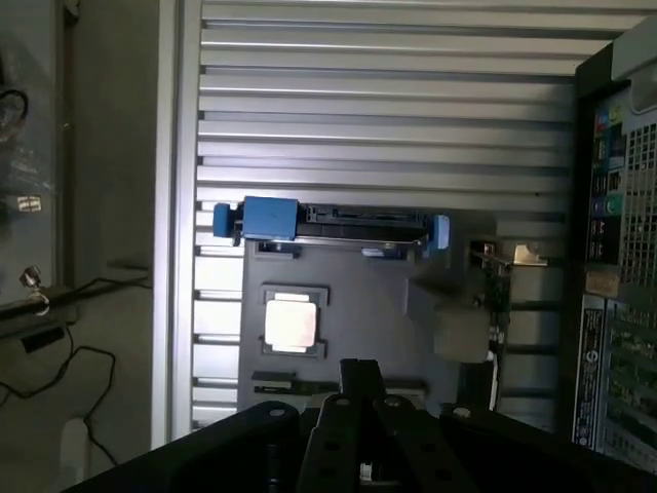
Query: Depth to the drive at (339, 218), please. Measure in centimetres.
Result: 20.1 centimetres
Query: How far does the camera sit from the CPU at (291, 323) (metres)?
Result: 0.338 metres
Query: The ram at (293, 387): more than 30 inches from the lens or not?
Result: No
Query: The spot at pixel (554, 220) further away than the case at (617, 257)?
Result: Yes
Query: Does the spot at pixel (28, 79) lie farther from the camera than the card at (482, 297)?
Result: Yes
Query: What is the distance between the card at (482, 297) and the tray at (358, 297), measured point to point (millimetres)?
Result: 101 millimetres
